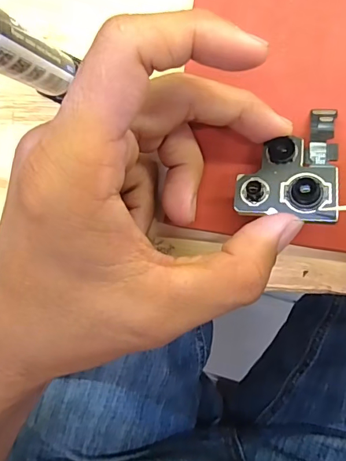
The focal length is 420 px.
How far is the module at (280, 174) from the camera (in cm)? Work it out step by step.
Endpoints: (311, 110), (311, 223)
Actual span ≈ 4.5 cm
Apparent span = 223 - 110 = 113 px
Distance from the camera = focal length * actual span / apparent span = 420 * 4.5 / 113 = 16.7 cm
